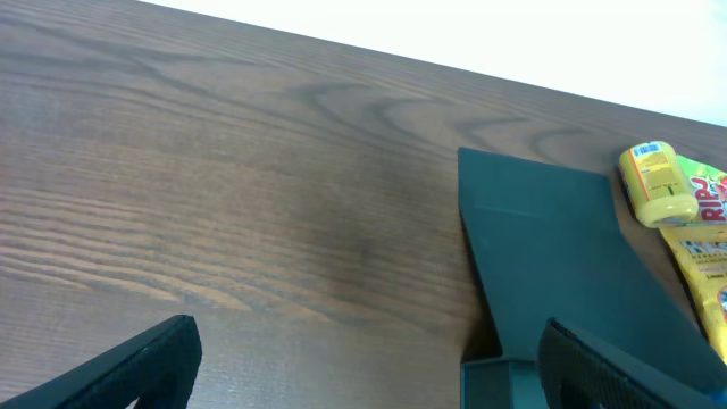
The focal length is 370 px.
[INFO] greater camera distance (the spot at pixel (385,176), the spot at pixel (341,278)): The spot at pixel (385,176).
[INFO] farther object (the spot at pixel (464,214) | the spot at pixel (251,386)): The spot at pixel (464,214).
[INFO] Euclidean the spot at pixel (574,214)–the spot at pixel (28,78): 62 centimetres.
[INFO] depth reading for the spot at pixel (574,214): 43 centimetres.
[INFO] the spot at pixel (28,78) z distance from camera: 38 centimetres.
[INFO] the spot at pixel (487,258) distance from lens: 36 centimetres.
